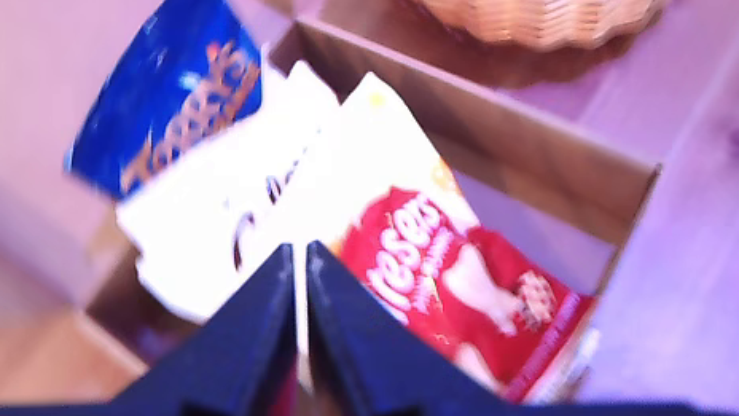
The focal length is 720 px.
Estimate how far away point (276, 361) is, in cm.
10.0
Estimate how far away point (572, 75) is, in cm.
42.4
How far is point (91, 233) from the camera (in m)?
0.369
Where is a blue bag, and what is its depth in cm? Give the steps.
Location: (185, 82)
Opposite edges: (96, 186), (239, 21)
Apparent span = sqrt((239 - 96)**2 + (186 - 21)**2) = 218 px
Physical span ~ 10.5 cm
Distance = focal length * physical span / apparent span = 720 * 10.5 / 218 = 34.7 cm
